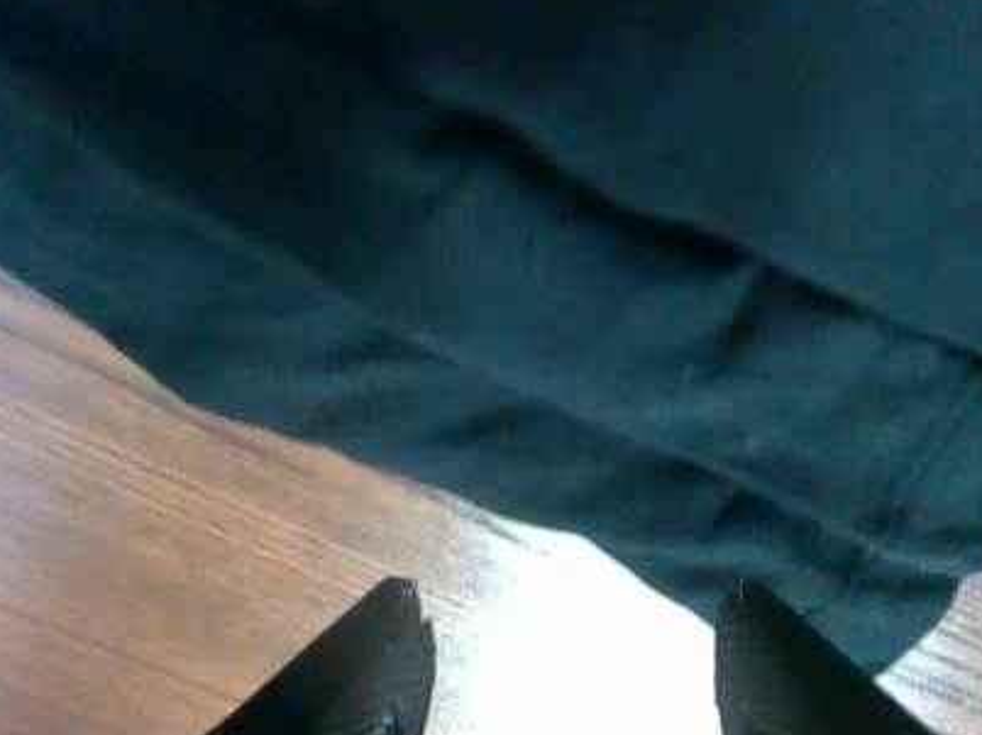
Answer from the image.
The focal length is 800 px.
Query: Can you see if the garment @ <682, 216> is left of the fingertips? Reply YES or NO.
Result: NO.
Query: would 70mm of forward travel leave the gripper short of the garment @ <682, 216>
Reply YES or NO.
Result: NO.
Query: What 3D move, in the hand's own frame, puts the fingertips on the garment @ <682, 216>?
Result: 18mm to the right, 36mm up, 49mm forward.
